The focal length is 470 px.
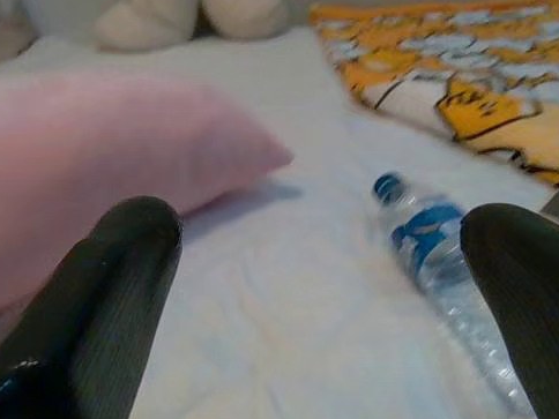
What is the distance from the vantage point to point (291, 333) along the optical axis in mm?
341

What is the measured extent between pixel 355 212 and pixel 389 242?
0.194 feet

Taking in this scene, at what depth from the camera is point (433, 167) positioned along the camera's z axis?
0.53 metres

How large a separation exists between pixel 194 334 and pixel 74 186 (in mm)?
136

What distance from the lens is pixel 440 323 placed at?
336 millimetres

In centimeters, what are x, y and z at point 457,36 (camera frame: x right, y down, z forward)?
(38.1, -36.9, 97.8)

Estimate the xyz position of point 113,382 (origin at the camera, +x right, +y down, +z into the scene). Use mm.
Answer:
(-25, 26, 73)

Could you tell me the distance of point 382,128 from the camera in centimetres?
63.3

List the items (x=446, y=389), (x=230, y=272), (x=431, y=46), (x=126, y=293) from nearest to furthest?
(x=126, y=293), (x=446, y=389), (x=230, y=272), (x=431, y=46)

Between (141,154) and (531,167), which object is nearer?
(141,154)

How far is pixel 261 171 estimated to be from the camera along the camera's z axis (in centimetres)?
45.9

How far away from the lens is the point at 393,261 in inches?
15.55

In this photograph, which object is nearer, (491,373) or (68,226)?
(491,373)

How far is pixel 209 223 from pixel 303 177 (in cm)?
12.8

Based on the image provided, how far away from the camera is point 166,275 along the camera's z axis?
0.10 metres

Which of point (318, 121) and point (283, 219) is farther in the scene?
point (318, 121)

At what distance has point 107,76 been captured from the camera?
0.39m

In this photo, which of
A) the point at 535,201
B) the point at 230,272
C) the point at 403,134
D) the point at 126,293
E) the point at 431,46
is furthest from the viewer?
the point at 431,46

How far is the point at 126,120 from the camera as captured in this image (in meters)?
0.36

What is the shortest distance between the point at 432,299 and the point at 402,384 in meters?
0.07

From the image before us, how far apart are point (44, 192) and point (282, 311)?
0.19m

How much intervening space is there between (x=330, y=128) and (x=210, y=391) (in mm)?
422

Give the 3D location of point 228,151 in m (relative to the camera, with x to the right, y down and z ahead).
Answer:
(-0.046, -0.052, 0.423)
